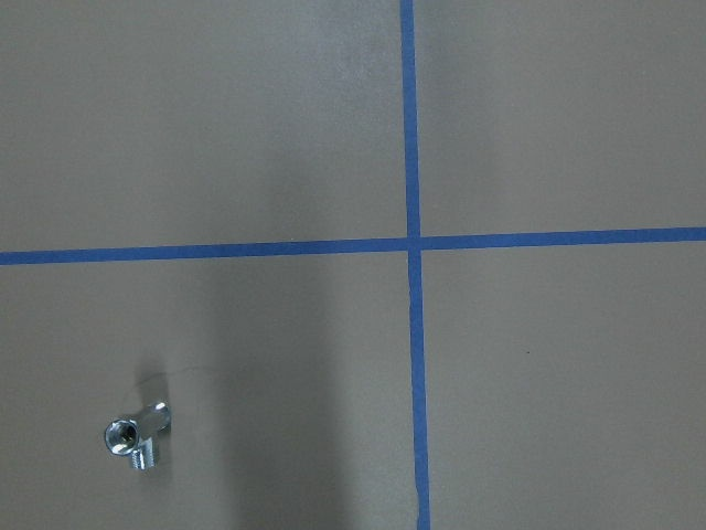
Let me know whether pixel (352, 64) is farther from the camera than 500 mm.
Nope.

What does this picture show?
A shiny metal pipe fitting lies on a plain grey surface divided by two crossing strips of blue tape.

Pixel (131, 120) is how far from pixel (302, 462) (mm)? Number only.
299

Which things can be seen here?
A silvery T-shaped fitting, blue tape lines and a grey surface.

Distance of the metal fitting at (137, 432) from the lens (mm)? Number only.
339

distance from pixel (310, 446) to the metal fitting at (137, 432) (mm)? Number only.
125

